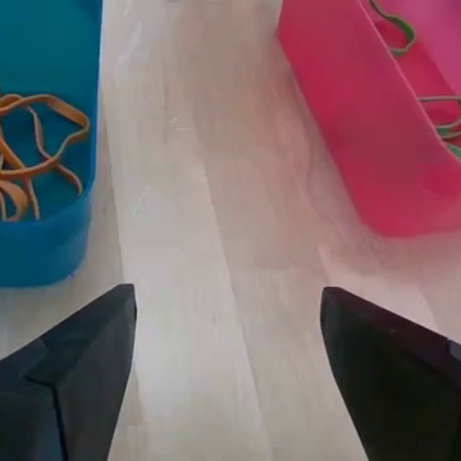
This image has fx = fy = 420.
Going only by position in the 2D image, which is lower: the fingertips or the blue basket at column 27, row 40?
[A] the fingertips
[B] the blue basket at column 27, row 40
A
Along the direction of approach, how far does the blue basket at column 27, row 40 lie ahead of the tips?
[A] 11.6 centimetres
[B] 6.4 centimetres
A
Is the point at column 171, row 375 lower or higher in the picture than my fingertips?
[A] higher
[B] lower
B
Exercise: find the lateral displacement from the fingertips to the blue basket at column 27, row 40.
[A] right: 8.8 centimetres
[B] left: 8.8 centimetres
B
